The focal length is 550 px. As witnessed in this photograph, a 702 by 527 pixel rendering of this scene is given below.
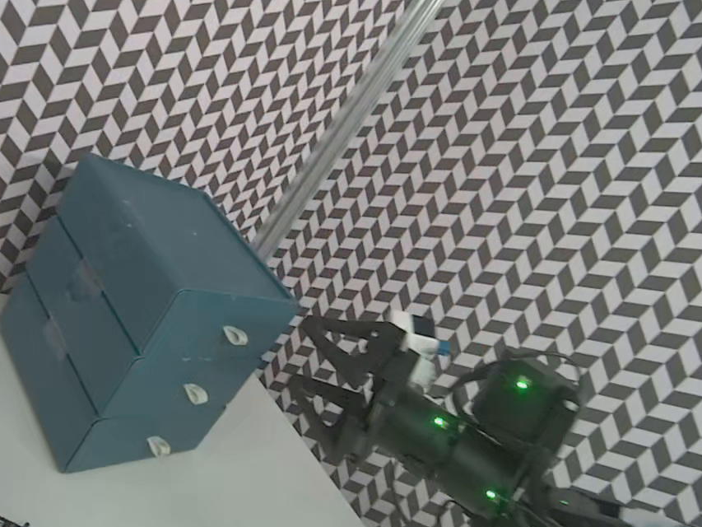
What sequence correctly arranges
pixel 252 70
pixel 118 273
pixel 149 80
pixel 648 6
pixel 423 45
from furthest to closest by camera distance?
pixel 423 45 > pixel 648 6 > pixel 252 70 > pixel 149 80 > pixel 118 273

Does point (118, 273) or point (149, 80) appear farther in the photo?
point (149, 80)

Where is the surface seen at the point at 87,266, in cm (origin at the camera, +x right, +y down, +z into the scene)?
(-25.6, 0.4, 50.2)

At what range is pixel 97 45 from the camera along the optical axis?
0.538 meters

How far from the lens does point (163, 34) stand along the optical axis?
1.944ft

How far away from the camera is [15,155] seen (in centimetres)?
53.4

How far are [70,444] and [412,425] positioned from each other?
320 millimetres

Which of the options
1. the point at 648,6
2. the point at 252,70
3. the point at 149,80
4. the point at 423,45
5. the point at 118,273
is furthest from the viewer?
the point at 423,45

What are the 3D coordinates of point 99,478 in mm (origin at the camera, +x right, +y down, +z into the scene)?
(-260, 210, 536)

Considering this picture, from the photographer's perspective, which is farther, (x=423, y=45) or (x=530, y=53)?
(x=423, y=45)

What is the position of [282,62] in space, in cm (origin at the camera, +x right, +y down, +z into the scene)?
(-9.6, -26.2, 76.2)

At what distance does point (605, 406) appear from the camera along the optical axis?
0.757 meters

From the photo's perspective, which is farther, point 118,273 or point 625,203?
point 625,203

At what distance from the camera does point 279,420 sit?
0.885m

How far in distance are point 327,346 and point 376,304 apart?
0.431m

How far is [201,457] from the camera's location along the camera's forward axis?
0.679 m

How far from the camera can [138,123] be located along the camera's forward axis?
0.639 m

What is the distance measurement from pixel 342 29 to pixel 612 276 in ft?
1.526

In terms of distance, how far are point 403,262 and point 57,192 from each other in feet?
1.700

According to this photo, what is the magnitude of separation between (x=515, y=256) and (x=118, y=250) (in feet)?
1.786

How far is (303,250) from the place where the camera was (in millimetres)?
976

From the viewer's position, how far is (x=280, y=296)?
594 millimetres

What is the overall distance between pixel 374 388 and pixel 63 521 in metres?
0.307
